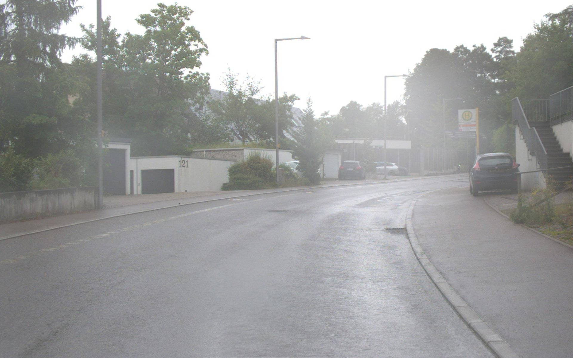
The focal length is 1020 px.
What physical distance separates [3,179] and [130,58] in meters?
41.5

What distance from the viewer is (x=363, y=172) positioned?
251 ft

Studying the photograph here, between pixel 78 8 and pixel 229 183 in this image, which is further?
pixel 229 183

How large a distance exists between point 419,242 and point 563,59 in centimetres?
2509

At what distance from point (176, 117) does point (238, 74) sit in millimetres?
7202

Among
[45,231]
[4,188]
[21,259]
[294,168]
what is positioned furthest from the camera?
[294,168]

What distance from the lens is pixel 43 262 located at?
15.4 metres

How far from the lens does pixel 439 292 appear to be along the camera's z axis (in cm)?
1244

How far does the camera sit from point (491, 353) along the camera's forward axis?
27.7ft

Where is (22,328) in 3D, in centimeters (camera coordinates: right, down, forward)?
(-246, 143, 958)

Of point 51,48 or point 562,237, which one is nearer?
point 562,237

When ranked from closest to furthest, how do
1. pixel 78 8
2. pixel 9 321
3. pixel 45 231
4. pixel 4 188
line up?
pixel 9 321, pixel 45 231, pixel 4 188, pixel 78 8

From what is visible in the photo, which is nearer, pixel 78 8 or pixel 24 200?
pixel 24 200

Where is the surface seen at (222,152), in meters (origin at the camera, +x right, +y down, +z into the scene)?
(-3.87, -1.41, 63.89)

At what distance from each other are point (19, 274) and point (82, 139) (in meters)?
17.8

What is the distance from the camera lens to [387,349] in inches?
340

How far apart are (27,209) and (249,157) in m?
39.1

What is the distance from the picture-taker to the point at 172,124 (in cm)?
6627

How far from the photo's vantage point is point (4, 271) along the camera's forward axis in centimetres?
1423

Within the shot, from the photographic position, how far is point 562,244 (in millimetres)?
17464

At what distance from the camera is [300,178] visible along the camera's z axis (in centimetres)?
5824

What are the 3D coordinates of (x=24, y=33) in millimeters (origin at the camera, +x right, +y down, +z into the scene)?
(-7989, -4313, 31334)

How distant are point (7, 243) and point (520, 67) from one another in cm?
3106
